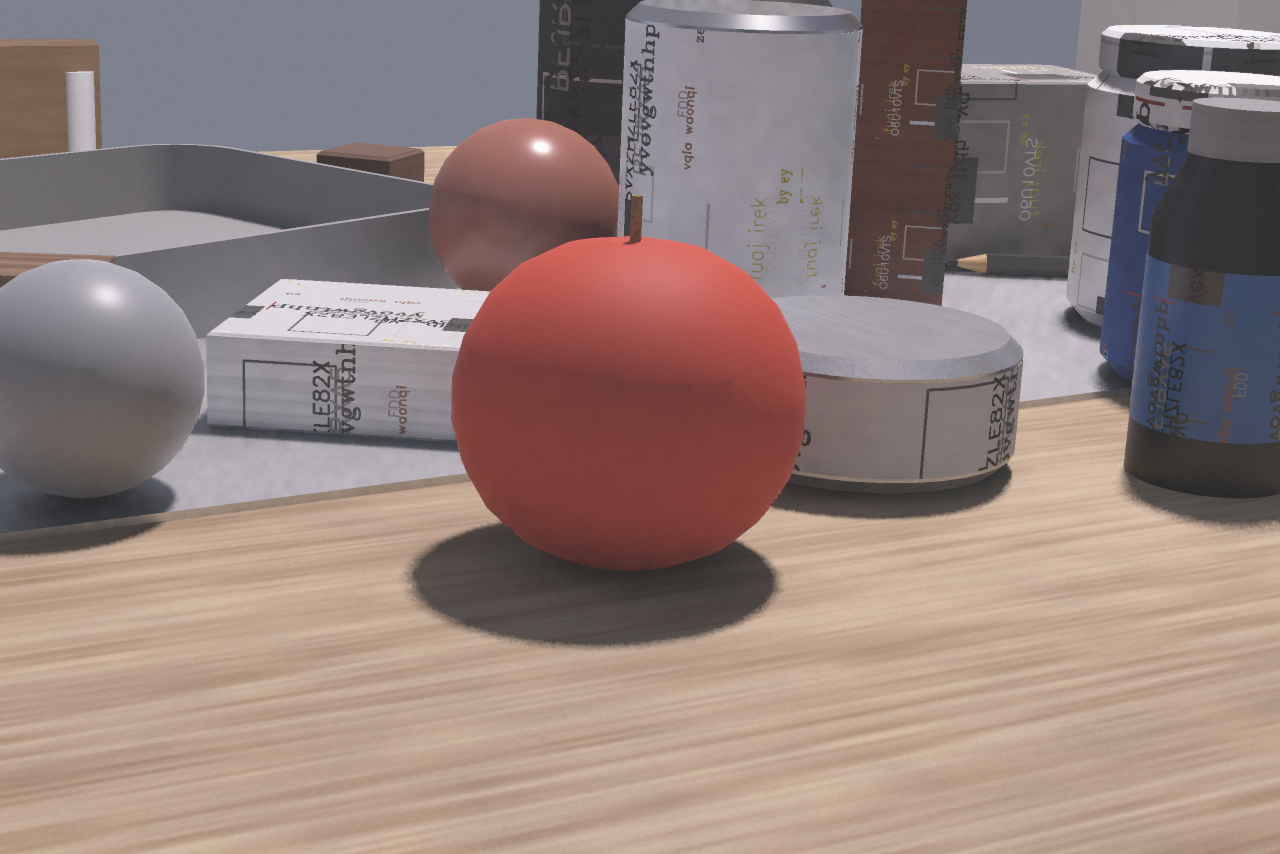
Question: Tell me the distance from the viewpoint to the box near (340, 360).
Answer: 540 mm

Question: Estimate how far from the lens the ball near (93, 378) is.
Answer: 455 mm

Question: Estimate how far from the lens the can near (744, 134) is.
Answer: 605 mm

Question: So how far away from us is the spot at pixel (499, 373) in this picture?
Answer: 429 mm

